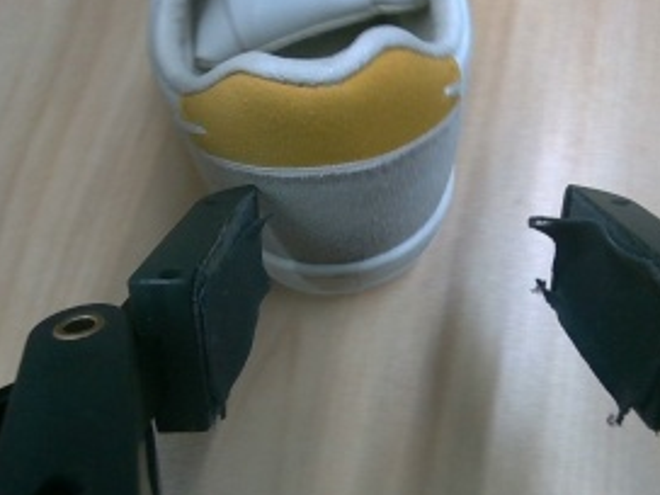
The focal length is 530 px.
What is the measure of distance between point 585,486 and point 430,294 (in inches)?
2.34

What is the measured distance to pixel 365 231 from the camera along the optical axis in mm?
121

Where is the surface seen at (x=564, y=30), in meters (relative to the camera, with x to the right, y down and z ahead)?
(0.076, -0.070, 0.163)

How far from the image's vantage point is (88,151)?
0.531 feet

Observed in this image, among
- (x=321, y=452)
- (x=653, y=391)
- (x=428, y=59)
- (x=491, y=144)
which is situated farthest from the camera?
(x=491, y=144)

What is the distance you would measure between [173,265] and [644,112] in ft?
0.479

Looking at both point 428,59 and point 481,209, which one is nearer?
point 428,59

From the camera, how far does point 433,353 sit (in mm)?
135

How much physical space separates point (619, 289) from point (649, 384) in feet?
0.049

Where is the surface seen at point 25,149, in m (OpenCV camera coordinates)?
(-0.091, -0.030, 0.164)

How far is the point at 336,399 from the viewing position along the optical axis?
0.438 ft

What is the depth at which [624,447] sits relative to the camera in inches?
4.88

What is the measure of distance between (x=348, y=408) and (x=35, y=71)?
143mm

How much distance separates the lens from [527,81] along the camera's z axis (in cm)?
15.8

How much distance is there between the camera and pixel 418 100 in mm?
104

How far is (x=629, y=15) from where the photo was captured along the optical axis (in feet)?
0.533

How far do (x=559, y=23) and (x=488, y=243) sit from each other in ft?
0.266

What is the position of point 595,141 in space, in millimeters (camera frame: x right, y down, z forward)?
(79, -31, 150)

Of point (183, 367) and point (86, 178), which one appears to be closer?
point (183, 367)

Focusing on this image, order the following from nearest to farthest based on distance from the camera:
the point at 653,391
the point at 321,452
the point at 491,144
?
the point at 653,391
the point at 321,452
the point at 491,144

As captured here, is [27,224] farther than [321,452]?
Yes

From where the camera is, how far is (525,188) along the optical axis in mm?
147

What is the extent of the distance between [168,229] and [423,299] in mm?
74
